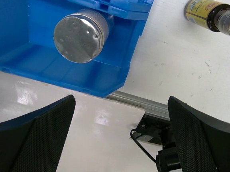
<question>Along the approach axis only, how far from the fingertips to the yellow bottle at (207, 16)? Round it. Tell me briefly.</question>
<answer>Approx. 13 cm.</answer>
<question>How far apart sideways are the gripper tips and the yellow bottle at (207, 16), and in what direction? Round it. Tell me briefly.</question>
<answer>Something like 12 cm to the right.</answer>
